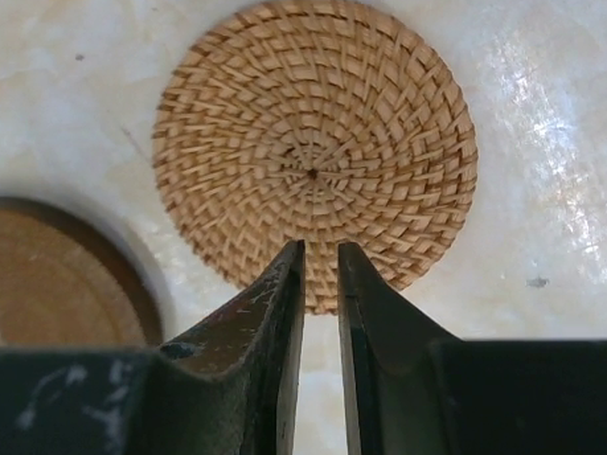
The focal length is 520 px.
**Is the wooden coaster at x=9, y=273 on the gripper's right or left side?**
left

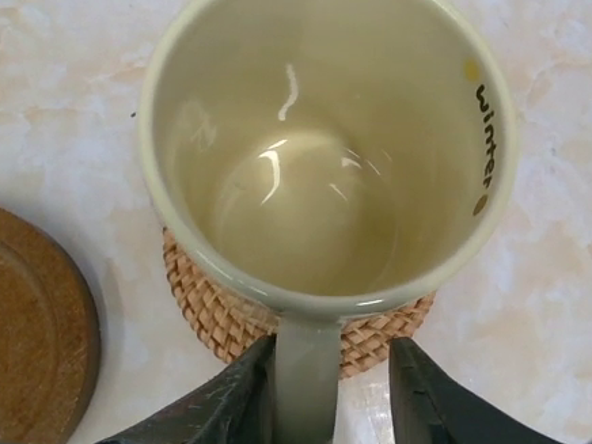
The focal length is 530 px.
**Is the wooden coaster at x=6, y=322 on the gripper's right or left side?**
left

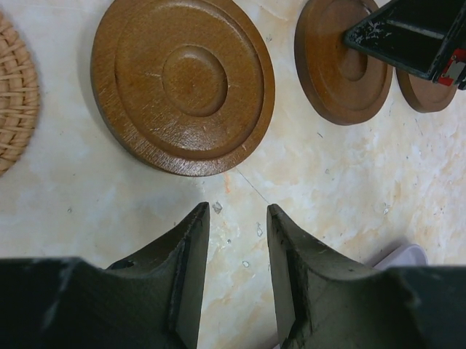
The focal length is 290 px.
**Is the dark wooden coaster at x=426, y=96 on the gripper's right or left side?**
right

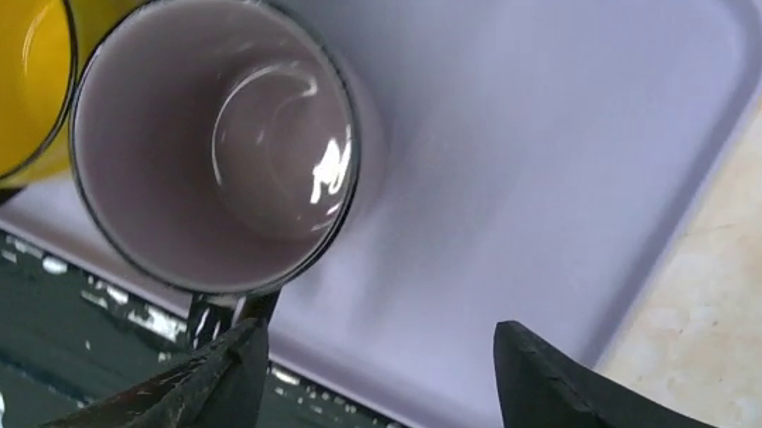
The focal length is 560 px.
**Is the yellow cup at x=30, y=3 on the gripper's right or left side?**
left

